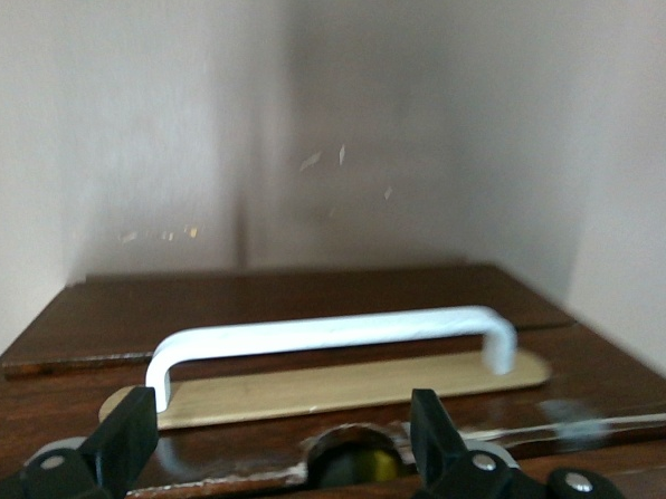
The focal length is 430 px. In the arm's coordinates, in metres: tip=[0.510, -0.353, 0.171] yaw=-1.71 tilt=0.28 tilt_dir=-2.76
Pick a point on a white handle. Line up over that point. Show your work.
White handle: pixel (265, 337)
Going straight down, the gripper lands at: (263, 243)
Offset right in the image: about -0.006 m
Offset up in the image: about 0.013 m, after correcting for the viewing angle (in raw pixels, the point is below the landing spot)
Image right, in the arm's axes = (cos(yaw), sin(yaw)) = (cos(-1.71), sin(-1.71)) = (-0.139, -0.990)
Image up, in the arm's axes = (-sin(yaw), cos(yaw)) = (0.990, -0.139)
Move = offset right * image right + offset up * image up = -0.006 * (-0.139, -0.990) + 0.013 * (0.990, -0.139) = (0.014, 0.004) m
New position = tip + move = (0.510, -0.353) + (0.014, 0.004) = (0.524, -0.349) m
Length of the move = sqrt(0.014^2 + 0.004^2) = 0.015 m
Lined up before the move (within 0.02 m)? 0.015 < 0.02, so yes
